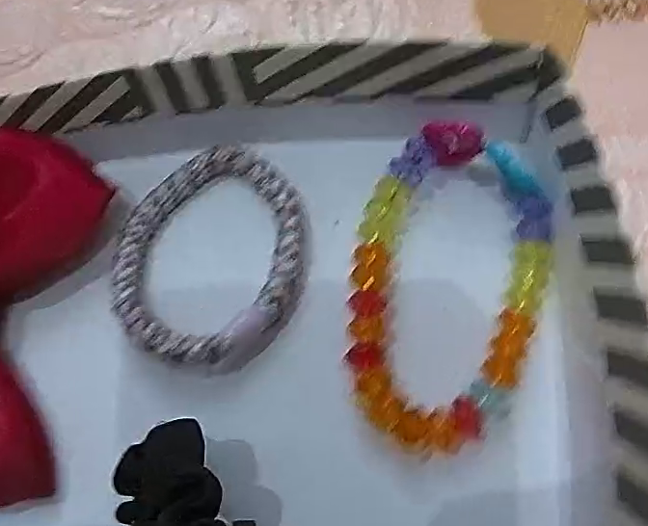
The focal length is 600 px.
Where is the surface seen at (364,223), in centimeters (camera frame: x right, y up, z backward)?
(1.0, 1.0, -15.1)

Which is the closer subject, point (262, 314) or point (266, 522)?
point (266, 522)

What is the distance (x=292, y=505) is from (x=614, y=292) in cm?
8.3

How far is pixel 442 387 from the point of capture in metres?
0.132

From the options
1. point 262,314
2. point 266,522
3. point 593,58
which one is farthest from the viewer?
point 593,58

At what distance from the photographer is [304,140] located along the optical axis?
16.3cm

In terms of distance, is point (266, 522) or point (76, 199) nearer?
point (266, 522)

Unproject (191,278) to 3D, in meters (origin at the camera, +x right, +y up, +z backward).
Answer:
(-0.034, -0.004, -0.152)

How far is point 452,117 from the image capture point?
151mm

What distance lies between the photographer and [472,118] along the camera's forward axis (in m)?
0.151

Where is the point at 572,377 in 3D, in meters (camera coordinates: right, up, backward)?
(0.059, -0.023, -0.128)

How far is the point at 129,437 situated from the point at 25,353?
0.139 ft

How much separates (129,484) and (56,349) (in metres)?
0.053

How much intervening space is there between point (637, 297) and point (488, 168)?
2.59 inches

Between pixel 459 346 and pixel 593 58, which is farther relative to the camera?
pixel 593 58

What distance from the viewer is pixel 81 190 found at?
0.148 meters

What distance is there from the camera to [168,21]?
18.6 centimetres

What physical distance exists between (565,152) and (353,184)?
0.188 ft

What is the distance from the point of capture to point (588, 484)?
112 millimetres

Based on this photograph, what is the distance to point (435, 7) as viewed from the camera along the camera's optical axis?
0.184 metres

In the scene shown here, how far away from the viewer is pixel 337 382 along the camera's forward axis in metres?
0.135

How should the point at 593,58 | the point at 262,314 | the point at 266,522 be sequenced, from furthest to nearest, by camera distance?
the point at 593,58 > the point at 262,314 > the point at 266,522

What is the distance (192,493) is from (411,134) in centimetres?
10.6
